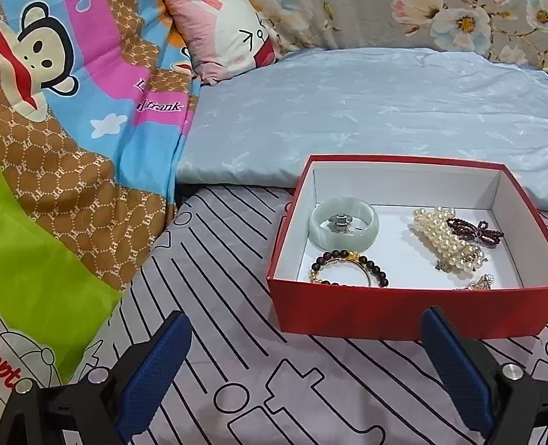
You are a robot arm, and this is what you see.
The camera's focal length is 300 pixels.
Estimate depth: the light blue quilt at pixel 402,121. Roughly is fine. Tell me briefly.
0.44 m, roughly.
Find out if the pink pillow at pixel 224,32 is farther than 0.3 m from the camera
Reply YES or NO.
YES
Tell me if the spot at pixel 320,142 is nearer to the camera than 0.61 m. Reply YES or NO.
YES
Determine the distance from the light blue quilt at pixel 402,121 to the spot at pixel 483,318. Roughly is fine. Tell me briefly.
About 0.36 m.
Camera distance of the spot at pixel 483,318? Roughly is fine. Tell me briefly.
0.17 m.
